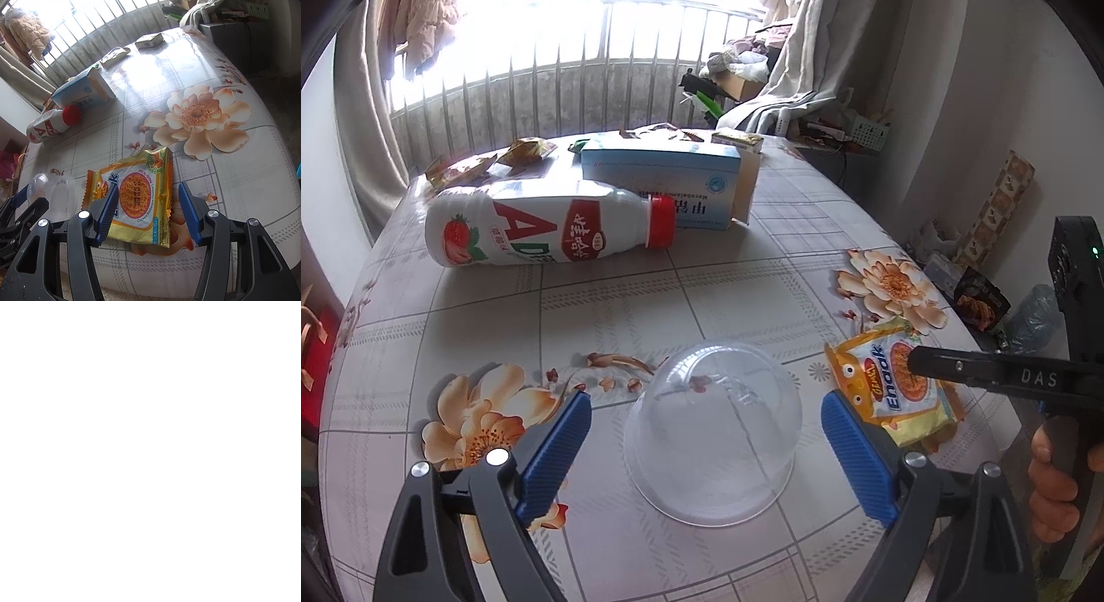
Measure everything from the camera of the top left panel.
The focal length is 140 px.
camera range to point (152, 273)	12.5 cm.
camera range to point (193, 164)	17.0 cm.
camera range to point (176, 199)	15.7 cm.
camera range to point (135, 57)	37.9 cm.
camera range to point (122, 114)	26.7 cm.
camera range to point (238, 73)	21.1 cm.
